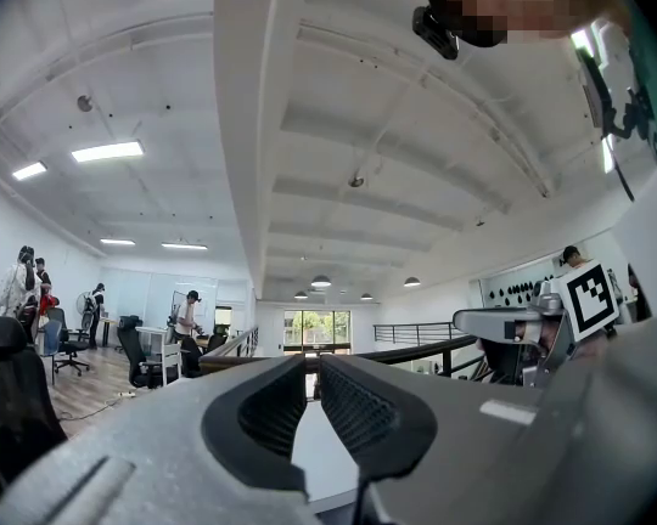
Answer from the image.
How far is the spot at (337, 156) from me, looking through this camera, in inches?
Roughly 104.0 in.
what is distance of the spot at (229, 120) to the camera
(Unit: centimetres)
Roughly 73.8 cm.
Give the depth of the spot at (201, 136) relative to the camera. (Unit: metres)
Roughly 1.937 m.
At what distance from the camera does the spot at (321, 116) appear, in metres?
Roughly 1.993 m.
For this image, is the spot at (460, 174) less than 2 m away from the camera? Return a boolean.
False
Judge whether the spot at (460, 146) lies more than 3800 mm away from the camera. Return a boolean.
False
